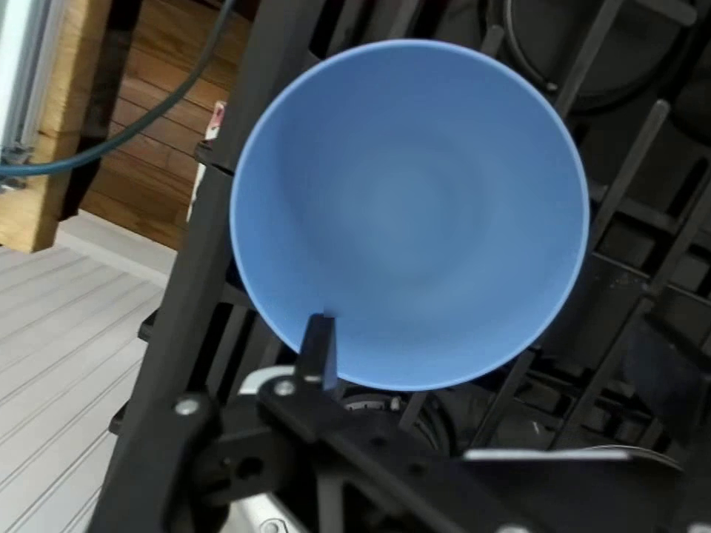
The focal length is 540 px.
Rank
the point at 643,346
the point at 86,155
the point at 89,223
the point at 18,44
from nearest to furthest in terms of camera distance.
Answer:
the point at 643,346 → the point at 18,44 → the point at 86,155 → the point at 89,223

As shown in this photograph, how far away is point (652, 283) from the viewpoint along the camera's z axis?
322 mm

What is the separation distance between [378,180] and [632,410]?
23.8cm

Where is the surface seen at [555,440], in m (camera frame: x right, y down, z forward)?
(0.136, 0.119, 0.362)

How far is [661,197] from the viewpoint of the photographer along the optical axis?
0.344m

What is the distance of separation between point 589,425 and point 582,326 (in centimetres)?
7.1

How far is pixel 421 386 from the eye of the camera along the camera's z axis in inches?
10.77

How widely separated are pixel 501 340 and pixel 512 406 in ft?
0.383

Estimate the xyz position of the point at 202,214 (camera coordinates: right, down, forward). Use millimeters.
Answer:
(-96, -33, 348)

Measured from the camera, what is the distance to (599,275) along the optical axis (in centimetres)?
35.1

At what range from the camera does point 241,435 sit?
0.366ft

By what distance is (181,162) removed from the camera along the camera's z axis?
138.9 centimetres

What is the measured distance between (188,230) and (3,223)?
0.678ft

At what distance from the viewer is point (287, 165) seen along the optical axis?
0.292 metres

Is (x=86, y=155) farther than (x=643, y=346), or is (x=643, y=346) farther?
(x=86, y=155)

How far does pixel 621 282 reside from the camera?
1.148 feet

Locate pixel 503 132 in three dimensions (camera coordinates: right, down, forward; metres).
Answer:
(0.076, -0.068, 0.275)

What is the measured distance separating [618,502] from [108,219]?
4.985 feet

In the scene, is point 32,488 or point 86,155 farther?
point 32,488

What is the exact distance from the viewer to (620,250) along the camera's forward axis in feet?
1.128

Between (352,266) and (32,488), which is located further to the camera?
(32,488)

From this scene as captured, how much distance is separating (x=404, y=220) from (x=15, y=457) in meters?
0.665

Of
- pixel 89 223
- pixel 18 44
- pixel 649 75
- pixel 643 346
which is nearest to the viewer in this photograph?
pixel 643 346
